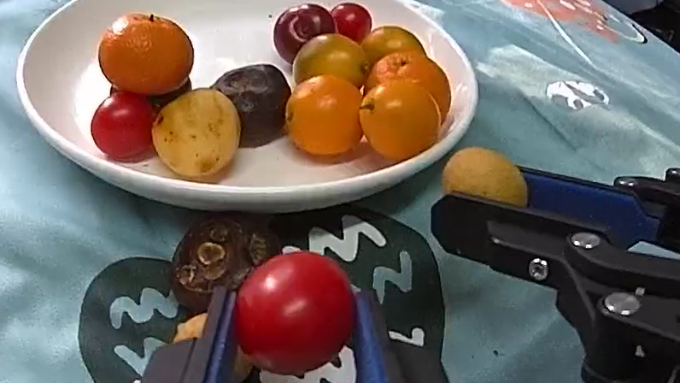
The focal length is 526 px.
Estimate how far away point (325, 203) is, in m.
0.21
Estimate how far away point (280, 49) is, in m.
0.30
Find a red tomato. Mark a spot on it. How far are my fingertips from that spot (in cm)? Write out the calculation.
Where the fingertips would meet: pixel (291, 304), depth ≈ 13.1 cm
Red tomato: pixel (295, 323), depth ≈ 10.7 cm
Forward = object depth - fingertip depth = 10.7 - 13.1 = -2.4 cm
Right of the fingertips ≈ 0.1 cm
Down from the fingertips ≈ -0.2 cm
Straight-line distance = √(forward² + right² + down²) = √((-2.4)² + 0.1² + (-0.2)²) = 2.4 cm
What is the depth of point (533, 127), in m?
0.29
